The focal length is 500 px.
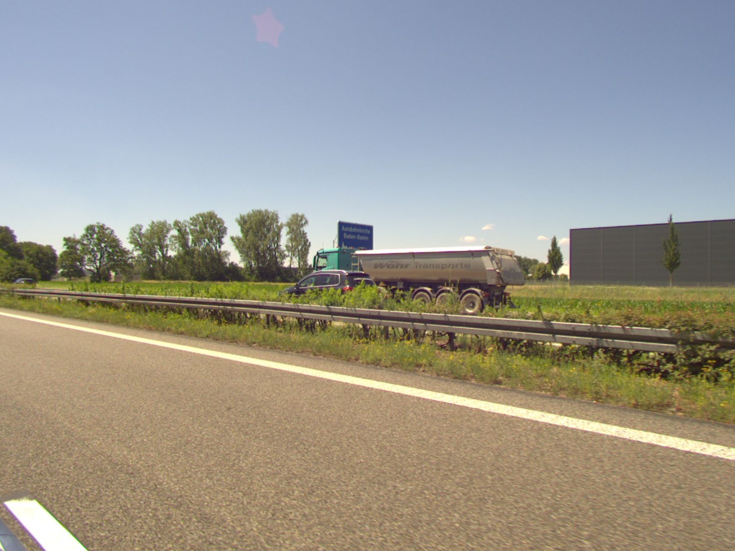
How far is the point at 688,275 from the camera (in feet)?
223

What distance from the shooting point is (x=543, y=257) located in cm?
1990

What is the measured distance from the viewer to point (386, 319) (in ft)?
31.6

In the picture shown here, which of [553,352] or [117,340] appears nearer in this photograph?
[553,352]

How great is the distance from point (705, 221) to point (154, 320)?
74.1 metres

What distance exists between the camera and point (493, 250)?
20902mm

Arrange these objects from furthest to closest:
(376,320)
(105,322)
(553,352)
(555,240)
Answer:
(555,240)
(105,322)
(376,320)
(553,352)

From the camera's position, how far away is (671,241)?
69.3 m

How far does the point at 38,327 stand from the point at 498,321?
13319 mm

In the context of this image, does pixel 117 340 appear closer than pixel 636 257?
Yes

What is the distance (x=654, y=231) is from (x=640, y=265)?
5.10 meters

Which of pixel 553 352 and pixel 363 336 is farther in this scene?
pixel 363 336

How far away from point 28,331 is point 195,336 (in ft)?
18.2

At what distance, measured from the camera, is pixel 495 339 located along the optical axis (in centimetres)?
849

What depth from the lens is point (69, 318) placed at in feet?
56.9

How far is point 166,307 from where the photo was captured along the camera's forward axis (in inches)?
617

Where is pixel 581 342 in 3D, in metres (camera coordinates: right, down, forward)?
(3.10, 0.95, 7.15)

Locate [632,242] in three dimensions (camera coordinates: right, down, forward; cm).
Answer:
(3911, -479, 7273)

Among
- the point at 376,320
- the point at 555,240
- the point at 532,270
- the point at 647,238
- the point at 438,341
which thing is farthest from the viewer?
the point at 647,238

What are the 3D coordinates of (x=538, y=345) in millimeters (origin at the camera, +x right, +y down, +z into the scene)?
(2743, 1086, 7950)

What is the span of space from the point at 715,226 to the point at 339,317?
73168mm

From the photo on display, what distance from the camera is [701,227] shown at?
220ft

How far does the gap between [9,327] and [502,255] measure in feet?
56.8
